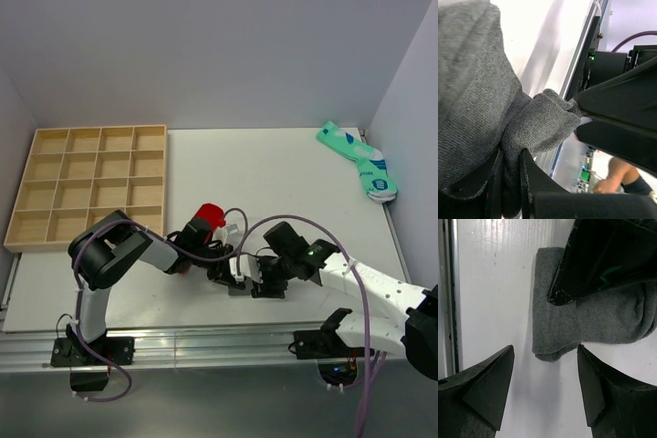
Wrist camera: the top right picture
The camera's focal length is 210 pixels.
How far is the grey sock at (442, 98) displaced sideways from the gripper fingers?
Left 25 mm.

